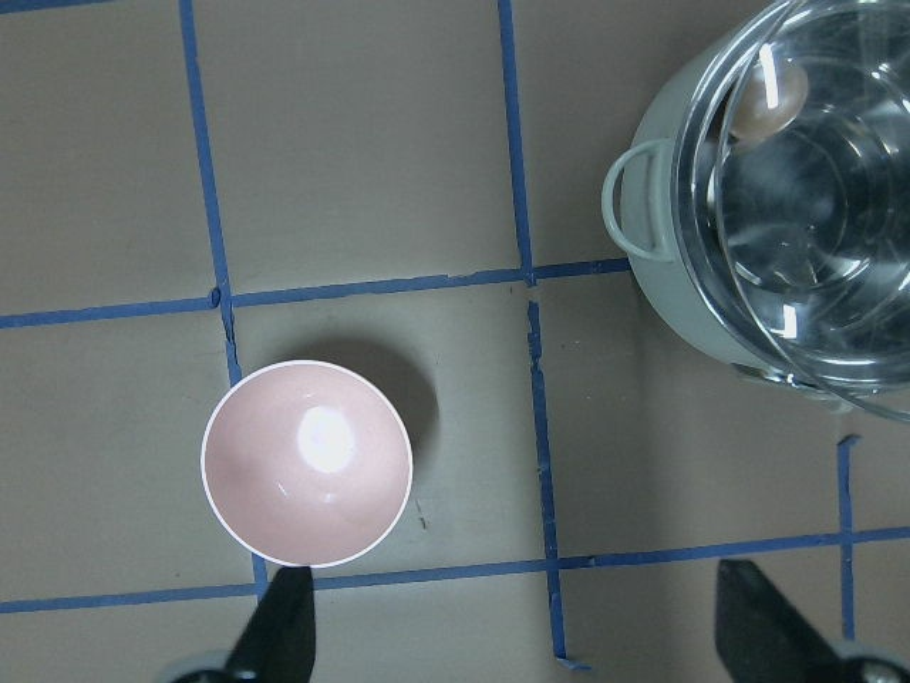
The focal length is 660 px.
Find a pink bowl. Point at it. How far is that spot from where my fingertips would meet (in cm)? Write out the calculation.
Where the fingertips would meet: pixel (509, 580), depth ≈ 16.0 cm
Pink bowl: pixel (307, 466), depth ≈ 52.8 cm
Ahead = object depth - fingertip depth = 52.8 - 16.0 = 36.8 cm
Right of the fingertips ≈ -13.3 cm
Down from the fingertips ≈ 4.0 cm
Distance = √(ahead² + right² + down²) = √(36.8² + (-13.3)² + 4.0²) = 39.3 cm
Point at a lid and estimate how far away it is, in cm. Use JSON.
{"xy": [814, 150], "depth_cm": 46.2}
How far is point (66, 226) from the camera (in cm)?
51.4
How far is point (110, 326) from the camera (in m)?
0.523
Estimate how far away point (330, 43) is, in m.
0.497
